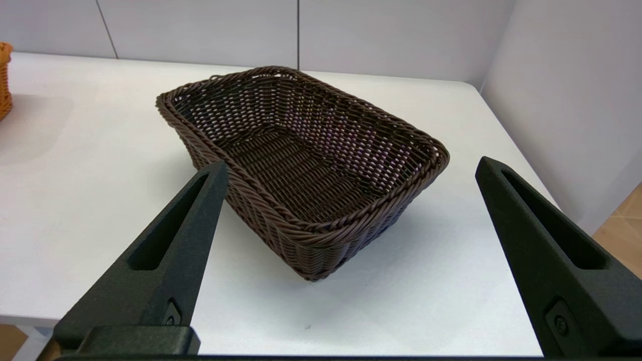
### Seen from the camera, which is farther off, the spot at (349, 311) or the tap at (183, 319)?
Not visible.

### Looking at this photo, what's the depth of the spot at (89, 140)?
About 44.9 centimeters.

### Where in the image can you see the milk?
Not in this picture.

